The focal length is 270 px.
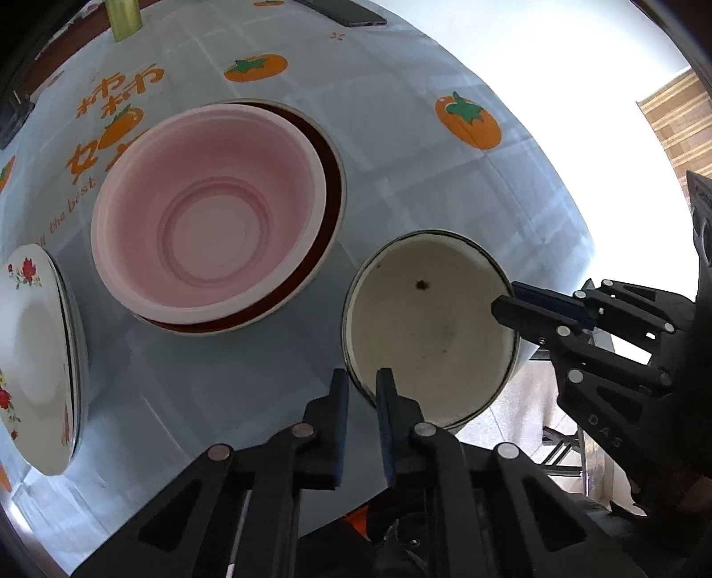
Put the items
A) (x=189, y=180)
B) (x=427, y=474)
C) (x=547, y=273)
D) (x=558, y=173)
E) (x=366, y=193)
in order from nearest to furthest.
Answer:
(x=427, y=474) < (x=189, y=180) < (x=366, y=193) < (x=547, y=273) < (x=558, y=173)

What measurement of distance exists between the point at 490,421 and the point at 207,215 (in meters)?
1.29

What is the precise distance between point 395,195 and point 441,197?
0.132 ft

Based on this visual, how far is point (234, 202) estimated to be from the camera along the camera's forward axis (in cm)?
15.0

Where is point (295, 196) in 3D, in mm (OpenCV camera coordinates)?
(-32, -55, 128)

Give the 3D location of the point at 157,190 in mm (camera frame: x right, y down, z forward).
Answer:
(-116, -66, 115)

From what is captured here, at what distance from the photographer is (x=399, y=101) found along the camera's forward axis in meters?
0.20

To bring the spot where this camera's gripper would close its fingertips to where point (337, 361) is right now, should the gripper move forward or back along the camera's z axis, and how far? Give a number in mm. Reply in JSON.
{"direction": "forward", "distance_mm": 37}

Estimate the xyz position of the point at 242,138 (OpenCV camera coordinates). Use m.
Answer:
(-0.065, -0.094, 0.121)

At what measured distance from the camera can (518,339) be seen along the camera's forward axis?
5.60 inches

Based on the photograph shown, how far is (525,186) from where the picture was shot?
9.00 inches

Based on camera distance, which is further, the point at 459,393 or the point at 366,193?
the point at 366,193

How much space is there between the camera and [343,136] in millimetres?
187

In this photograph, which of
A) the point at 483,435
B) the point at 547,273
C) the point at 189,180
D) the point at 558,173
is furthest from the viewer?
the point at 483,435

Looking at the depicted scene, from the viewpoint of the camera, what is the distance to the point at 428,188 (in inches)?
7.78

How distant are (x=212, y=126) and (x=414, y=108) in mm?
188

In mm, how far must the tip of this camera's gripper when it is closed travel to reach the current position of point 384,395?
33

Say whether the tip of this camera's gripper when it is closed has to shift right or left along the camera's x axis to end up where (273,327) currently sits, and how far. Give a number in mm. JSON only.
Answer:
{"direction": "left", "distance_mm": 52}

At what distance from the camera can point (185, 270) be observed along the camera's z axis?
0.14 meters

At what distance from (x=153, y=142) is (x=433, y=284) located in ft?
0.62

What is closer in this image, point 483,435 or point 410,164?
point 410,164

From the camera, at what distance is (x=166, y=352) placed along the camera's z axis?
0.14m

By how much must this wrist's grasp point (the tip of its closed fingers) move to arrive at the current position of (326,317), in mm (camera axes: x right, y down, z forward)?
(-20, -28, 38)

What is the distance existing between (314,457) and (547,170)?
369 millimetres

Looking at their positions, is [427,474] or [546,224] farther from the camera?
[546,224]

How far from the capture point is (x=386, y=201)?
18.7cm

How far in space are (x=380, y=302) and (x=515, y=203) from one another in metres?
0.18
